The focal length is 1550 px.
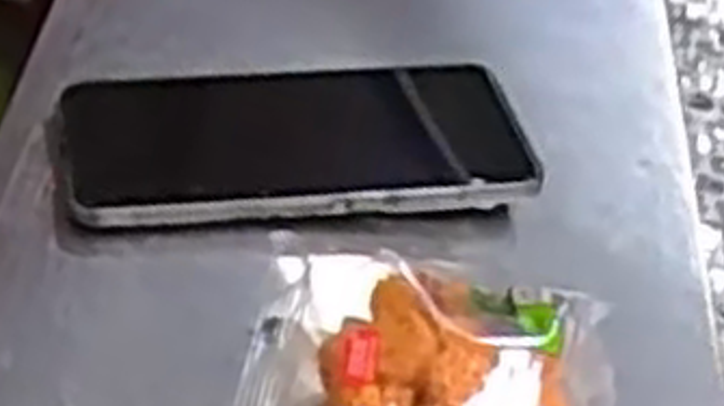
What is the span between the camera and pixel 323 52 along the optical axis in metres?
0.587

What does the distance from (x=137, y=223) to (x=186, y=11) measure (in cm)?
13.8

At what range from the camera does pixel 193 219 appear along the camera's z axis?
499 mm

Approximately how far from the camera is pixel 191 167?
50.5 cm

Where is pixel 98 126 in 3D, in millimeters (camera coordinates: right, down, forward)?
(-90, -26, 526)

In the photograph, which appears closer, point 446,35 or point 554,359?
point 554,359

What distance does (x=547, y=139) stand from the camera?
566 mm

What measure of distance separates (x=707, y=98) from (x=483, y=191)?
168mm

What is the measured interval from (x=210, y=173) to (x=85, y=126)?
0.053 metres

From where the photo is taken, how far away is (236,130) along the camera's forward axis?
0.532 metres

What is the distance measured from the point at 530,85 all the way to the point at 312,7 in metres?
0.098

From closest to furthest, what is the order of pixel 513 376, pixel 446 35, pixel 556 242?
pixel 513 376 → pixel 556 242 → pixel 446 35

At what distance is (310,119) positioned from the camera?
21.39 inches

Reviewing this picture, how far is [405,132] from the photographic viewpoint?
1.779ft

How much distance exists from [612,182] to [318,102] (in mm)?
110

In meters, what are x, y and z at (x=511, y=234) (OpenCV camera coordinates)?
(0.051, 0.011, 0.530)

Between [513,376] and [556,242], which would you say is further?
[556,242]

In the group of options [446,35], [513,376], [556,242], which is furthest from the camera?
[446,35]

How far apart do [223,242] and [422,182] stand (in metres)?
0.072

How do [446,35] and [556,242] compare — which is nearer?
[556,242]

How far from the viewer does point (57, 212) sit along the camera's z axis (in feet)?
1.631

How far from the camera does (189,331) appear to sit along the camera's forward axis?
469mm

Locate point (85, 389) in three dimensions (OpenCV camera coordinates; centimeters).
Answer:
(-8.0, 5.4, 44.3)
